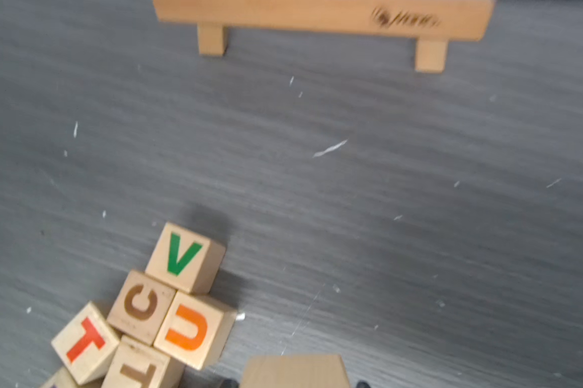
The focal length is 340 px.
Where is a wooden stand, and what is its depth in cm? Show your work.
Location: (323, 12)
Opposite edges: (157, 15), (483, 35)
Size in the image = √((483 - 157)² + (35 - 15)²) = 327 px
Physical size ≈ 19.1 cm
Distance = focal length · physical size / size in the image = 340 · 19.1 / 327 = 19.9 cm
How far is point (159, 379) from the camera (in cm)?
17.4
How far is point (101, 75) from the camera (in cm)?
25.9
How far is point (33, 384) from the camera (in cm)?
20.9
